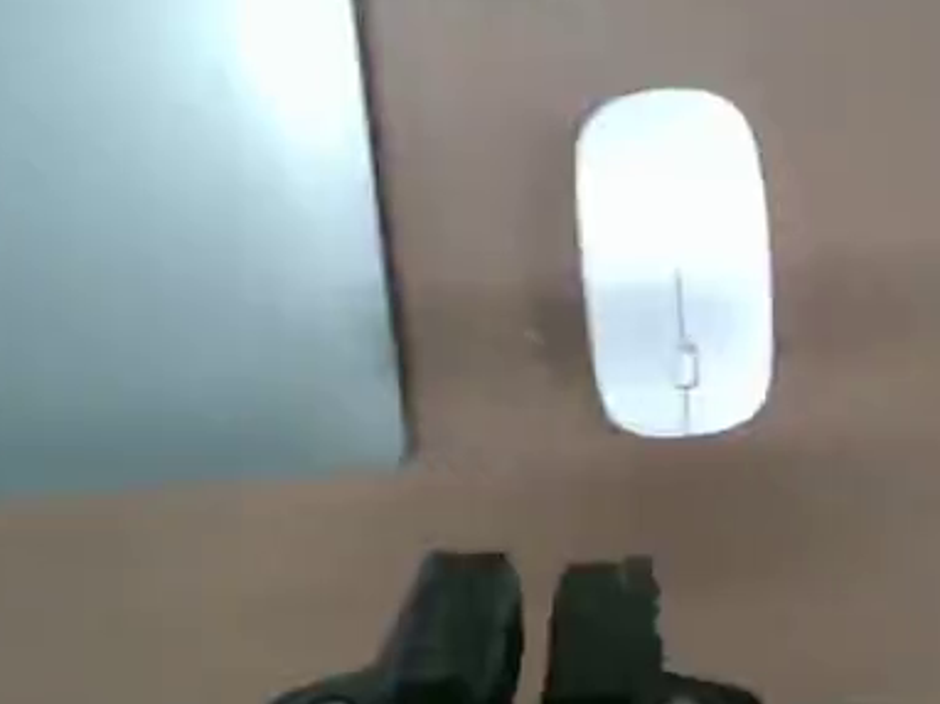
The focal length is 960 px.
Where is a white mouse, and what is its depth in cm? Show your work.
Position in the image: (675, 225)
Endpoints: (662, 89), (689, 435)
Apparent size = √((689 − 662)² + (435 − 89)²) = 347 px
Physical size ≈ 11.1 cm
Depth = focal length × physical size ÷ apparent size = 960 × 11.1 ÷ 347 = 30.7 cm
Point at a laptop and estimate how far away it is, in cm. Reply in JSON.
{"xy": [94, 235], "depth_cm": 30.6}
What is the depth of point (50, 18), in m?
0.294
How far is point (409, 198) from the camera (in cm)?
31.1
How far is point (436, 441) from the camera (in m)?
0.324
